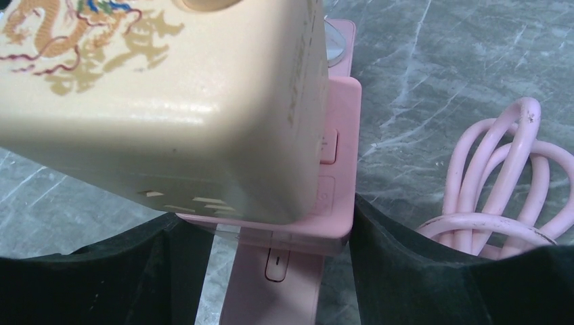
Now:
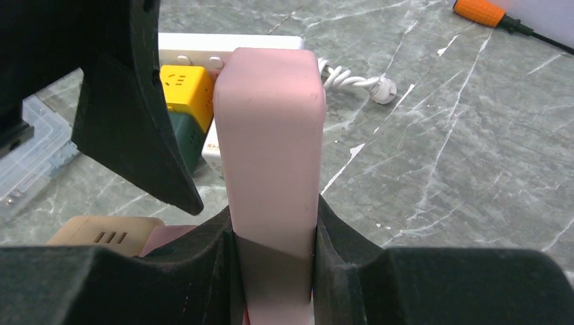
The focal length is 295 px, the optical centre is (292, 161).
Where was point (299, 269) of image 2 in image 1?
moved
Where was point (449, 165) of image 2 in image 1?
[437, 37]
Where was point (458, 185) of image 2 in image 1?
[455, 60]
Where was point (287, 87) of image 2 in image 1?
moved
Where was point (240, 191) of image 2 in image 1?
moved
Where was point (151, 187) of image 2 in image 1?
moved
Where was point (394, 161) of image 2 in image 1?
[354, 52]
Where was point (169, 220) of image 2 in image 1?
[63, 197]
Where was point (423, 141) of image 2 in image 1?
[393, 16]
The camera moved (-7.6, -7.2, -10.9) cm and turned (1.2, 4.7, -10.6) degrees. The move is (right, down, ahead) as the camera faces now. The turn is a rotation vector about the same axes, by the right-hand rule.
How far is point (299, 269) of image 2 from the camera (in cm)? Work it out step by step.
In image 1: it moved, so can't triangulate
Depth ~ 10.4 cm
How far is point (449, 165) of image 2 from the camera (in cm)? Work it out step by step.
In image 1: (437, 37)
Lens distortion: small
Corrected for the turn = (437, 37) rotated by (-1.2, -4.7, 10.6) degrees = (426, 74)
Shift in y = 74 - 165 = -91 px
Pixels from centre = 74 - 161 = -87 px
Depth = (focal length * move down - pixels from centre * move ahead) / shift = (295 * (-7.2) - (-87) * (-10.9)) / (-91) = (-2124 - 948.3) / (-91) = -3072.3 / (-91) = 33.8 cm
